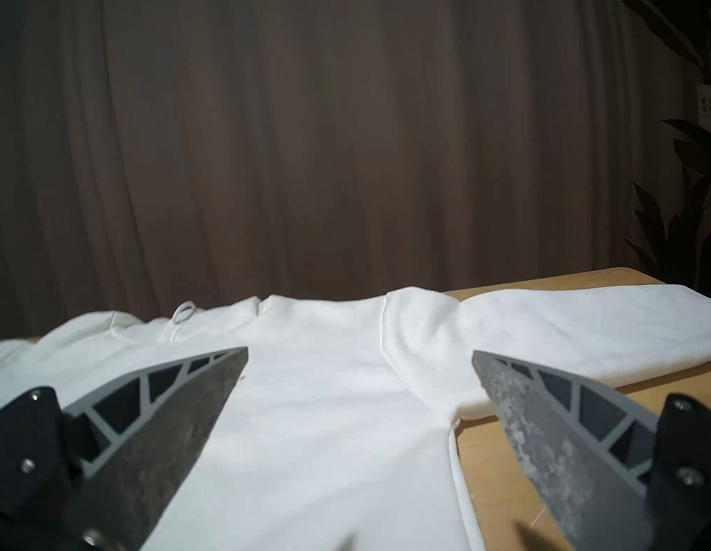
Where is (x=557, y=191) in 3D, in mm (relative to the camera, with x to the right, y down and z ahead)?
(603, -247, 960)

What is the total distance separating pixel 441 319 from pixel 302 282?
76.5 cm

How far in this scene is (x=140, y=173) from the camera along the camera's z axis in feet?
3.15

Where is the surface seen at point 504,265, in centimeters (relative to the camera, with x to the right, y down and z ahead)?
(46.1, -2.7, 103.6)

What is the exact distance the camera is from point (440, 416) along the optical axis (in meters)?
0.23

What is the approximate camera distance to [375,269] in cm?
106.6

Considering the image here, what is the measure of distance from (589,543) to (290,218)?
1017mm

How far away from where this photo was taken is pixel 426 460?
0.645 ft

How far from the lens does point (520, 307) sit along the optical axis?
35.5 cm

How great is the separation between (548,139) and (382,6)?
600mm

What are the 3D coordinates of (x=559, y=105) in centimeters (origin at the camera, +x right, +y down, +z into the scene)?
(58.6, -48.3, 88.6)

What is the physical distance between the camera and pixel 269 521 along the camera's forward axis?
17.5 cm

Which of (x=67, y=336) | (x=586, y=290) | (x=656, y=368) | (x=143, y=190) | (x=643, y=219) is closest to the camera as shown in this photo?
(x=656, y=368)

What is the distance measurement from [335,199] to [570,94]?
0.75 m

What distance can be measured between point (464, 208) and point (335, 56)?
0.56 meters

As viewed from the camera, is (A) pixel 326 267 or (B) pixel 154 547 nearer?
(B) pixel 154 547

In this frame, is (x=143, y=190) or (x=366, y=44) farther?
(x=143, y=190)

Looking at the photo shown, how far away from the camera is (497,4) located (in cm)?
80.9

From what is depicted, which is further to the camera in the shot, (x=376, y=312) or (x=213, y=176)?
(x=213, y=176)

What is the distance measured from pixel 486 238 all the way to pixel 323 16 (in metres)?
0.79

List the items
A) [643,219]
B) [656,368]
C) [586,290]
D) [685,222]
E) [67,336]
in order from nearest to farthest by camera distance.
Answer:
[656,368], [586,290], [67,336], [685,222], [643,219]

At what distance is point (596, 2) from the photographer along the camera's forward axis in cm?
78.9

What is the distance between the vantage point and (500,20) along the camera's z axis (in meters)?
0.82
